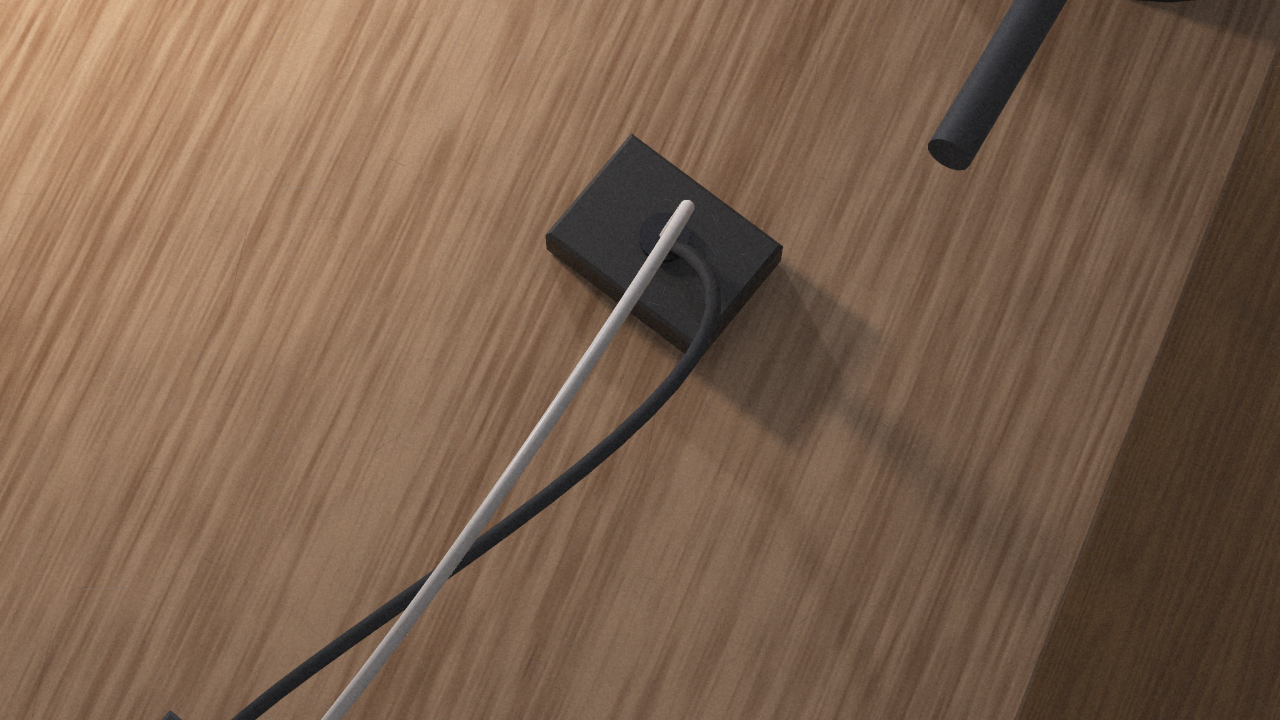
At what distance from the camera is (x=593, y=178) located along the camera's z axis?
158.9cm

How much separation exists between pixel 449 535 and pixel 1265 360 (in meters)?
1.150

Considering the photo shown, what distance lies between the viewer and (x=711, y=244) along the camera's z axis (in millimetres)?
1578

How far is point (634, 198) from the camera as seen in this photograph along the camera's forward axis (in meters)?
1.585

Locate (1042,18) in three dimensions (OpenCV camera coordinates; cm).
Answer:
(19.1, -16.2, 150.4)

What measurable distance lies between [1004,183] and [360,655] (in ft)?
1.325

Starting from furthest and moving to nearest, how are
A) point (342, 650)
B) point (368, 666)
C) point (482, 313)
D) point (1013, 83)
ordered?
1. point (482, 313)
2. point (1013, 83)
3. point (342, 650)
4. point (368, 666)

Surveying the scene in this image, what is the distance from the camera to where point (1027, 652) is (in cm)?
154.7

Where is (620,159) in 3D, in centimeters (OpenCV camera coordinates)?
(-1.0, -10.0, 159.1)

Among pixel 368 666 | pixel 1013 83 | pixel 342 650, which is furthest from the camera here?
pixel 1013 83

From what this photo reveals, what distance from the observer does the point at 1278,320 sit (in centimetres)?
255.3

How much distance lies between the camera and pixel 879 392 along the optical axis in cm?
158.4

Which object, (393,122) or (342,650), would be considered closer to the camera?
(342,650)

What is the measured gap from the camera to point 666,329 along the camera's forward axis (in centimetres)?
157.3

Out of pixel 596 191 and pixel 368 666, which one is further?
pixel 596 191

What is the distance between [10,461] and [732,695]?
0.375 meters

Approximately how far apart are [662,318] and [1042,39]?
0.231 meters

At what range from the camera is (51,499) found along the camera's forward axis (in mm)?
1567

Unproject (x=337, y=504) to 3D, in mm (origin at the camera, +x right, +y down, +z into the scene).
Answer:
(-149, 71, 1567)

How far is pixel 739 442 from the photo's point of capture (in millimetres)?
1577

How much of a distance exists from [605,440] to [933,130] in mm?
325

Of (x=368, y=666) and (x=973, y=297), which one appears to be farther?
(x=973, y=297)
